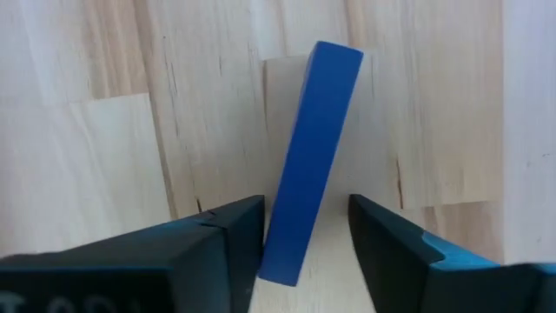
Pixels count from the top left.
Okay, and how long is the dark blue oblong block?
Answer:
7.7 cm.
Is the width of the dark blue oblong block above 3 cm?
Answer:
No.
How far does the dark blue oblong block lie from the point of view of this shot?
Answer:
8.6 cm.
